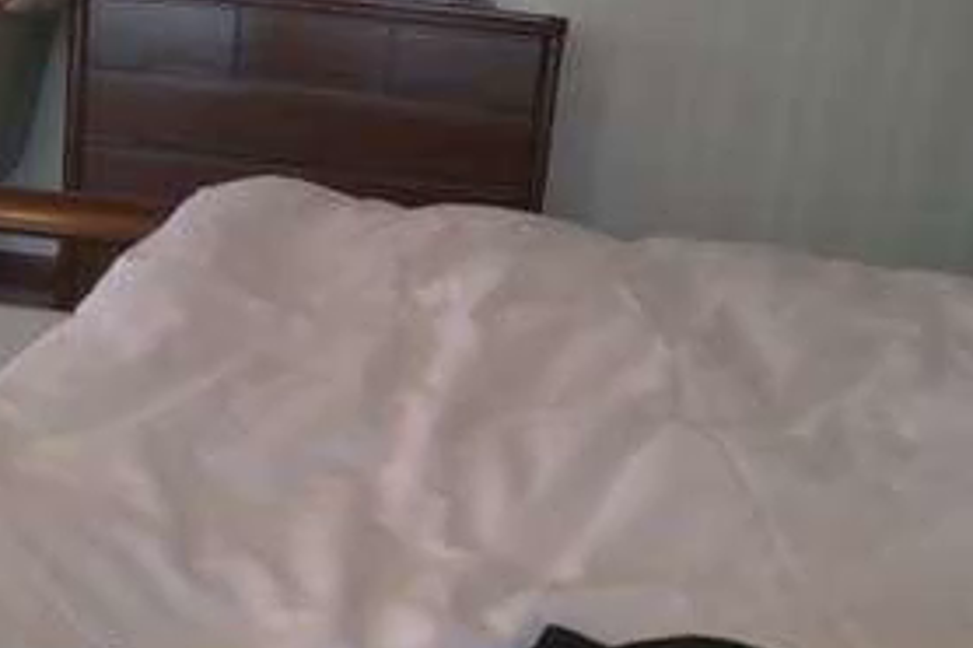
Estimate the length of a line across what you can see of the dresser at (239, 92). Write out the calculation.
Actual size ≈ 111.9 cm
Opposite edges: (68, 81), (550, 113)
Apparent size = sqrt((550 - 68)^2 + (113 - 81)^2) = 483 px
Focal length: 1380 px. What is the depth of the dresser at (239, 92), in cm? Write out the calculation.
Distance = focal length * actual size / apparent size = 1380 * 111.9 / 483 = 319.7 cm
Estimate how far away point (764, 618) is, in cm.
63.8
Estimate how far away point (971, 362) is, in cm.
121.3
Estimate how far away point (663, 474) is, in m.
0.822
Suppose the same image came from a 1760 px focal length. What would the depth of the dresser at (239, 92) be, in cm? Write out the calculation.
Distance = focal length * actual size / apparent size = 1760 * 111.9 / 483 = 407.8 cm
